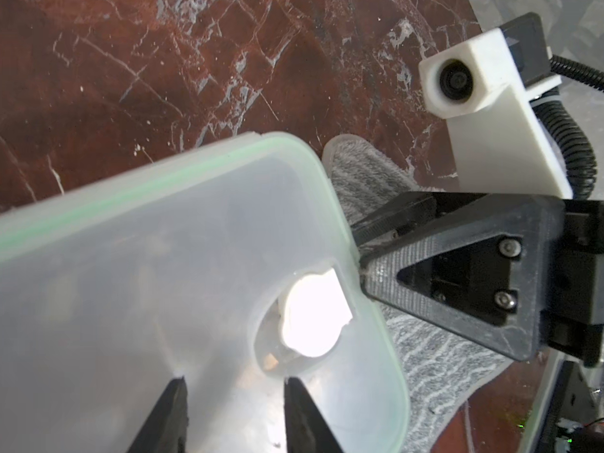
### I need to know which is nearer the camera, point x=68, y=361 or point x=540, y=260.
A: point x=68, y=361
B: point x=540, y=260
A

### Can you tell me which is farther away, point x=261, y=100 or point x=492, y=433?
A: point x=261, y=100
B: point x=492, y=433
B

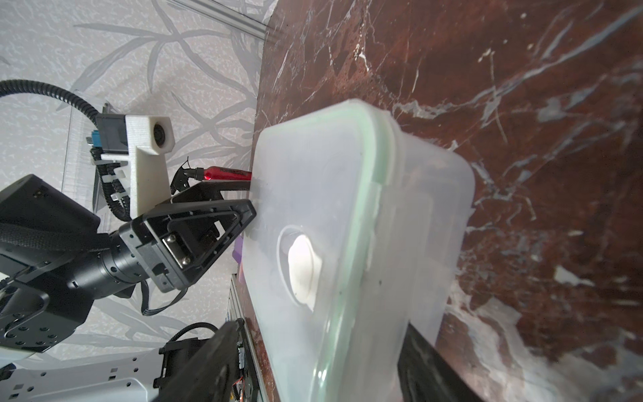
### I need to know which is nearer the camera, point x=573, y=369 or point x=501, y=252.
A: point x=501, y=252
B: point x=573, y=369
B

### Can you tell me which is farther away, point x=254, y=74 or point x=331, y=251?
A: point x=331, y=251
B: point x=254, y=74
B

